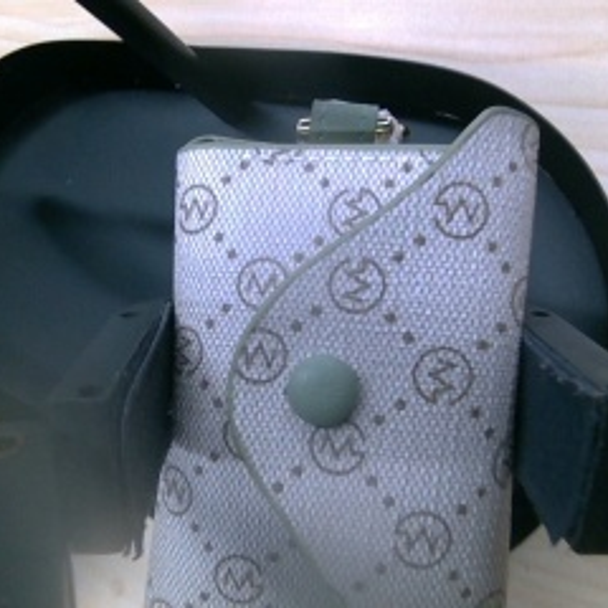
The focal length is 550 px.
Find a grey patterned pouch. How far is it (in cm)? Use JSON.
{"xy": [350, 381], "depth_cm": 7.2}
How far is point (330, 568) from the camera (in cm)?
7.5
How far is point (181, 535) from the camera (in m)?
0.080
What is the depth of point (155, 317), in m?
0.086
